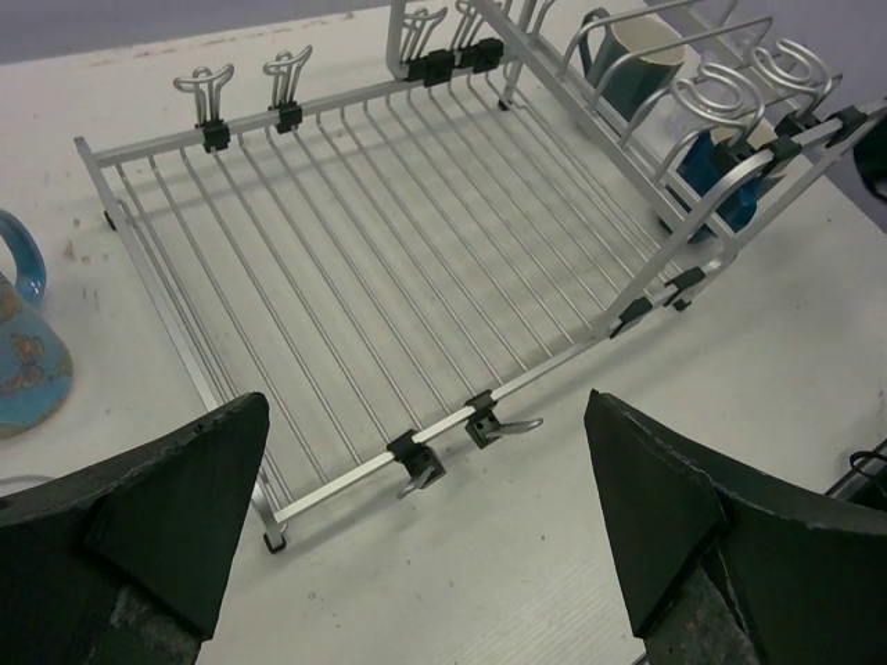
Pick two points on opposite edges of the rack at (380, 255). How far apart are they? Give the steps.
Actual span ~ 39.0 cm
Edges: (175, 344), (789, 44)
Span in the image = sqrt((789 - 175)**2 + (344 - 44)**2) = 683 px
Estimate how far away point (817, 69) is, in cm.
30.1
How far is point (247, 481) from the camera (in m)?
0.133
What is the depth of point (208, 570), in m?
0.113
